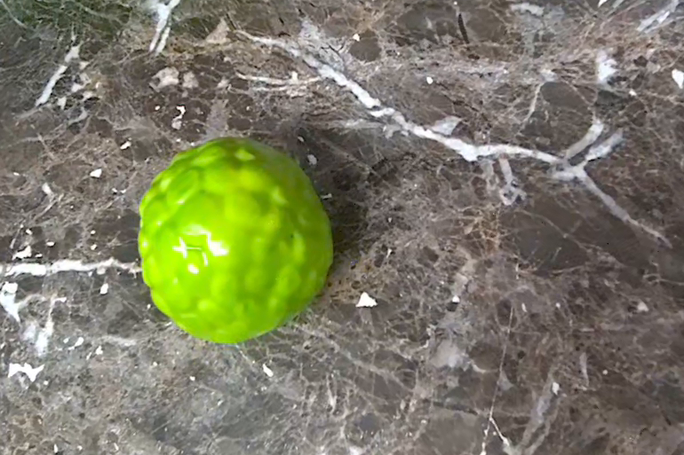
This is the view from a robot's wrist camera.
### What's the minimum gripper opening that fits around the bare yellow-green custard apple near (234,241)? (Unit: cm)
6.9

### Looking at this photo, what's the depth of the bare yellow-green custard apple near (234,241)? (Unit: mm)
207

